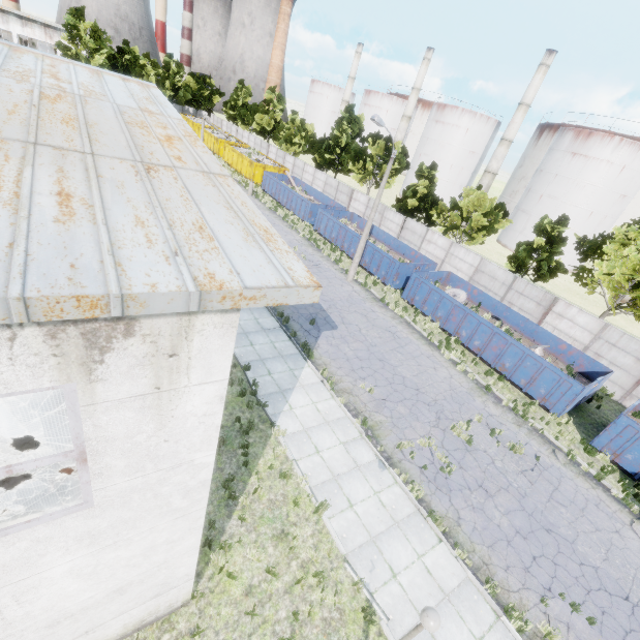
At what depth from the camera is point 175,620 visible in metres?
6.87

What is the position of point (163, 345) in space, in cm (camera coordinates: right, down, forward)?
(-147, 24, 310)

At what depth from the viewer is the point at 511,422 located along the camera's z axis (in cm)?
1567

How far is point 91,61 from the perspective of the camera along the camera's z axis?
3049cm

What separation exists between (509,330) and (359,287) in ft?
32.8

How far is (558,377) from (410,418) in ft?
27.9

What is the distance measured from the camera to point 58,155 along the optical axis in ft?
11.5

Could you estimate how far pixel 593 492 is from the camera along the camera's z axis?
13.3 metres

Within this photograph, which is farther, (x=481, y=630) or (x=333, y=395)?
(x=333, y=395)

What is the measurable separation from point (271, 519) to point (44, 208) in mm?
9094

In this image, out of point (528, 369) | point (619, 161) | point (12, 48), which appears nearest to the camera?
point (12, 48)

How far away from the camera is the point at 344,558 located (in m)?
8.75

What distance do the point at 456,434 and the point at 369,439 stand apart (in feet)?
13.9

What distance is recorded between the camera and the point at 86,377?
113 inches

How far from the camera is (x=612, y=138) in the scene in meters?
42.0

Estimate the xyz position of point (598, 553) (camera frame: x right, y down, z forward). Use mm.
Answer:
(9253, 7774, 10992)

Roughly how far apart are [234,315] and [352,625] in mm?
8466

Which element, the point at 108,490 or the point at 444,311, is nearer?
the point at 108,490

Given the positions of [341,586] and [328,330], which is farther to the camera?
[328,330]

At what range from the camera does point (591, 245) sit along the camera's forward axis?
22376 millimetres

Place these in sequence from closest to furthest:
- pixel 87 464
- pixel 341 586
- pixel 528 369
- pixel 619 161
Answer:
1. pixel 87 464
2. pixel 341 586
3. pixel 528 369
4. pixel 619 161

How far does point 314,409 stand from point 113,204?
1099cm

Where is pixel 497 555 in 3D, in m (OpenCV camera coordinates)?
(5.38, 7.14, 9.99)
